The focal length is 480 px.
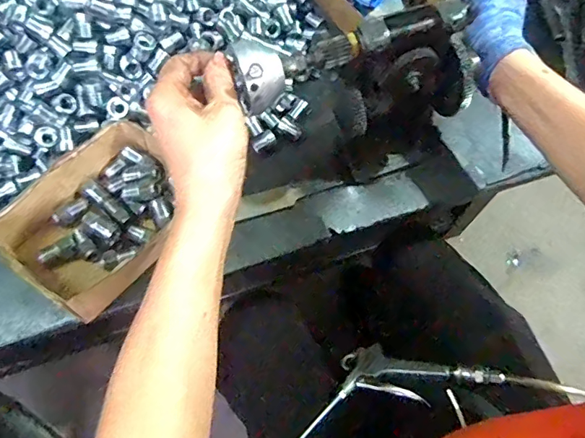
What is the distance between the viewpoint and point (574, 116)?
41.2 cm

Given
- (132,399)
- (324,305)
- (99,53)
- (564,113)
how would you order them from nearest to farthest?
(132,399) < (564,113) < (99,53) < (324,305)

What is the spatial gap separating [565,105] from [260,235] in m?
0.305

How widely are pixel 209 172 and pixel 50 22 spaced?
0.307 metres

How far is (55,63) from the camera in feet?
1.551

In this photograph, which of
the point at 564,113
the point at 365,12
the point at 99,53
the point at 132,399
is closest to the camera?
the point at 132,399

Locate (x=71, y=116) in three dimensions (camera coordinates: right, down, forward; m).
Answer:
(-0.223, -0.103, 0.485)

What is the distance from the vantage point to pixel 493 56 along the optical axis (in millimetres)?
444

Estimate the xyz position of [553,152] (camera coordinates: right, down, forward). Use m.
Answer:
(0.236, -0.060, 0.428)

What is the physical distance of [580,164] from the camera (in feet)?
1.353

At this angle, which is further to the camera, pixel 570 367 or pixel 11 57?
pixel 570 367

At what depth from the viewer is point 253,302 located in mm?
611

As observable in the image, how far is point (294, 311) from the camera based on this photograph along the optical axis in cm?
61.4

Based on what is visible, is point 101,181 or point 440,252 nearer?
point 101,181

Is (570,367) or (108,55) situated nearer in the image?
(108,55)

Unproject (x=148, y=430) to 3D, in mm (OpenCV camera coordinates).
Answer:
(-77, 113, 254)

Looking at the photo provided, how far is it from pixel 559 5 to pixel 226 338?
601mm

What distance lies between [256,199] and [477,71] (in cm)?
24.4

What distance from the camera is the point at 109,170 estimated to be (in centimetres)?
48.5

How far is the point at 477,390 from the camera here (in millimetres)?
524

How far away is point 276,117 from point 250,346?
0.916 ft

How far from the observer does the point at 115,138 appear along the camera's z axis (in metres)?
0.479

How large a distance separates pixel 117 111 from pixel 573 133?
43.4 centimetres
